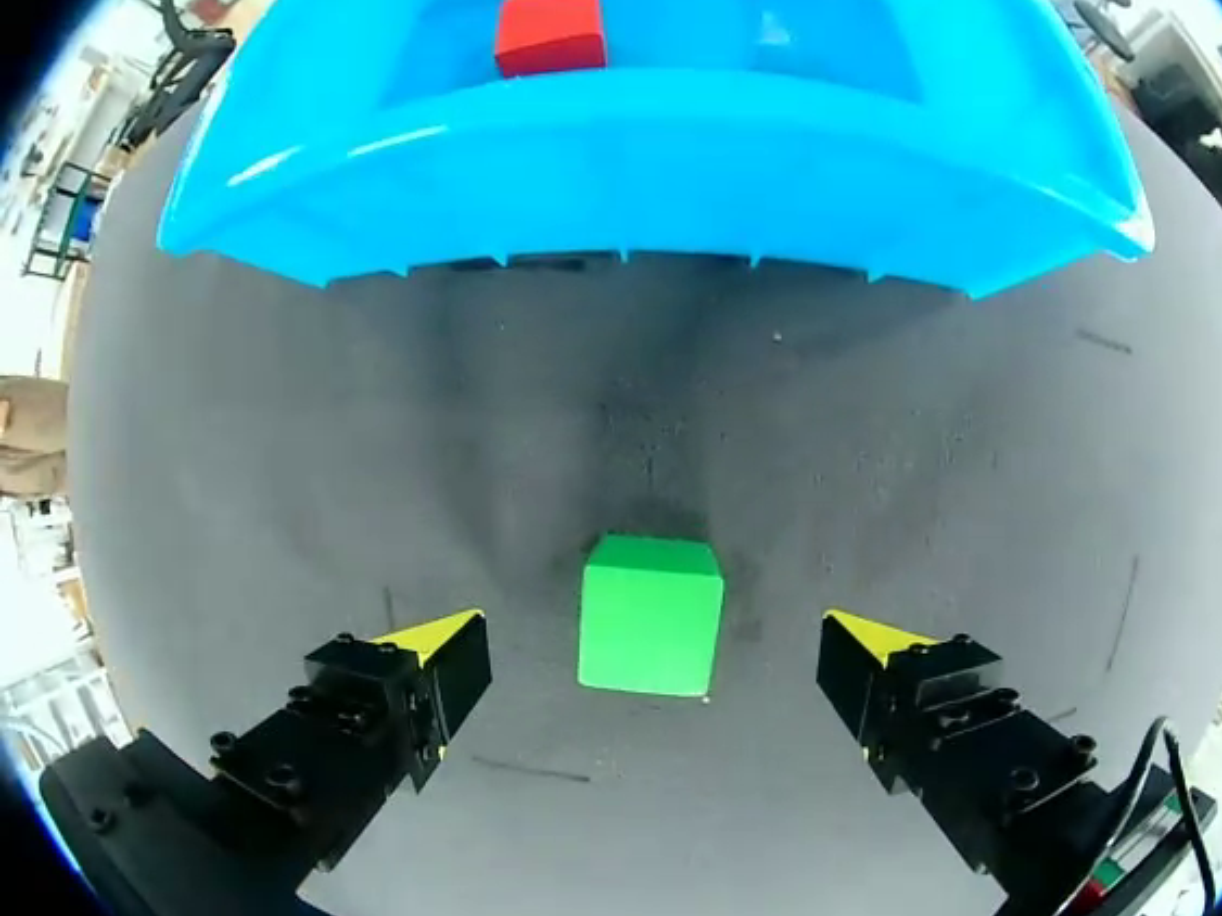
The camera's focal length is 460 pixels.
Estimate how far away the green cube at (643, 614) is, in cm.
9.7
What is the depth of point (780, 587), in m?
0.120
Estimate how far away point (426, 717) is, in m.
0.067
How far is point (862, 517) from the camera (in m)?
0.119
